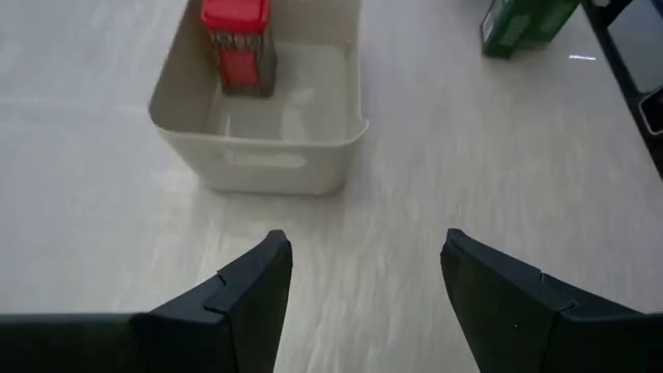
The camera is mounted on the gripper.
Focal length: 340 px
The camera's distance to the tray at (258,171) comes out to 0.233 metres.
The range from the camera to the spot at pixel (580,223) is 0.289 metres.
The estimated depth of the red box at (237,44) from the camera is 0.263 metres.
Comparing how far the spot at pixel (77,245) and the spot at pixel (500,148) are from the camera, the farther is the spot at pixel (500,148).
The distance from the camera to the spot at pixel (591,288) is 0.263 metres.
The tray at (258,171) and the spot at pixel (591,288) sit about 0.273 metres from each other.
